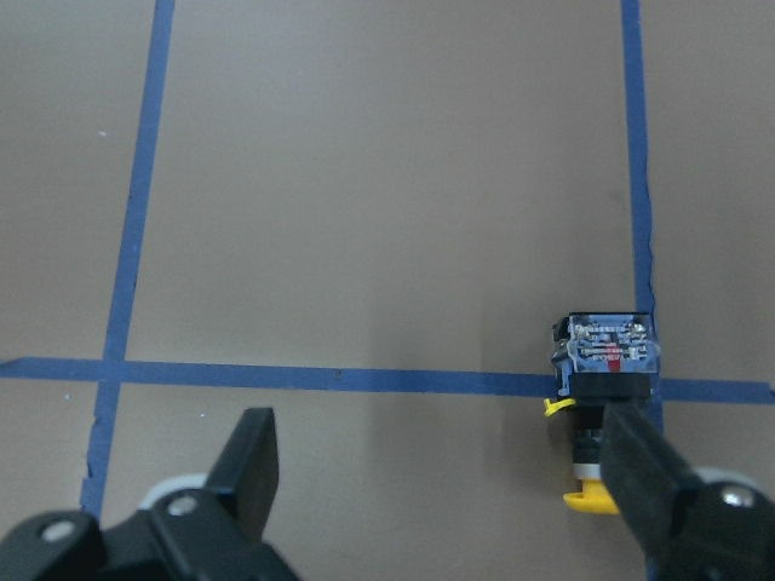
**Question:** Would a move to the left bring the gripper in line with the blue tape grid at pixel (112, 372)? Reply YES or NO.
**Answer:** YES

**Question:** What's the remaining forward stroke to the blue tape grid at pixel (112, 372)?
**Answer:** 0.089m

